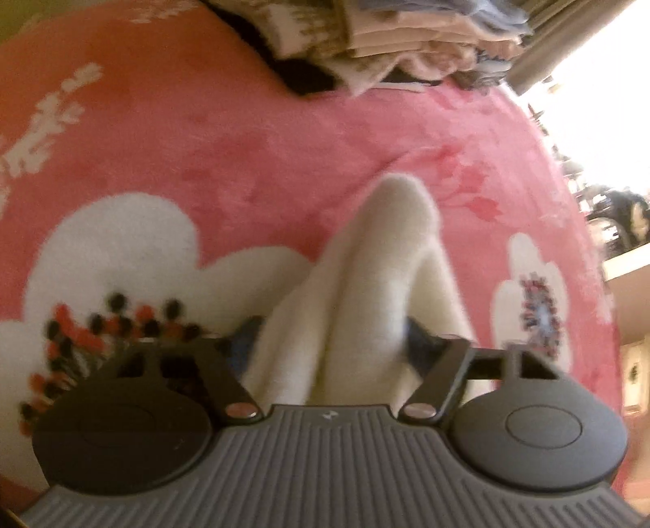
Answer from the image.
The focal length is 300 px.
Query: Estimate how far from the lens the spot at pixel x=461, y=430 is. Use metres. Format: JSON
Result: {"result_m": 0.050}
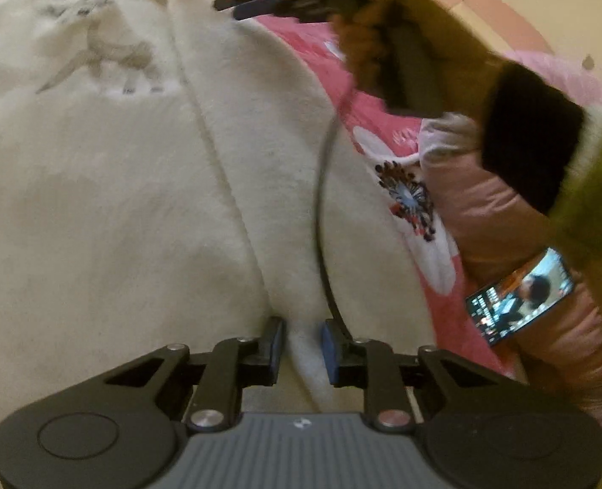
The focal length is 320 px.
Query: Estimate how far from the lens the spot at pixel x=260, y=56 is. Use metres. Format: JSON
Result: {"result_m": 0.234}
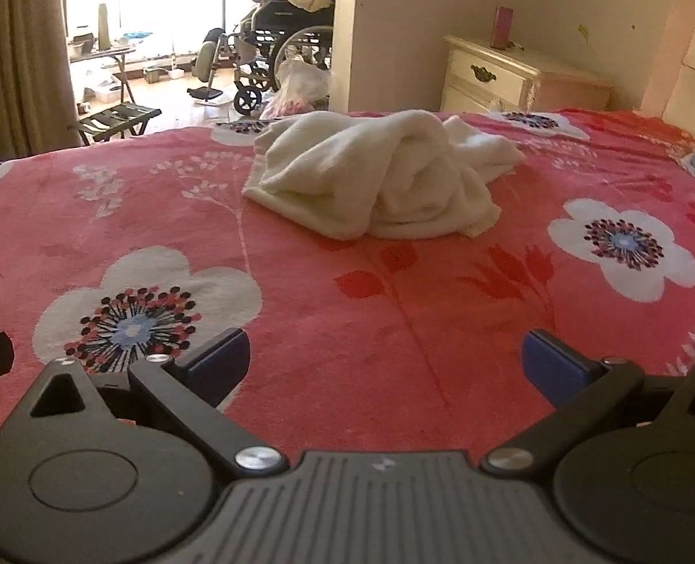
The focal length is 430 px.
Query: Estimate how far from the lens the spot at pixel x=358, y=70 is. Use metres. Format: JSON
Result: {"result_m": 1.490}
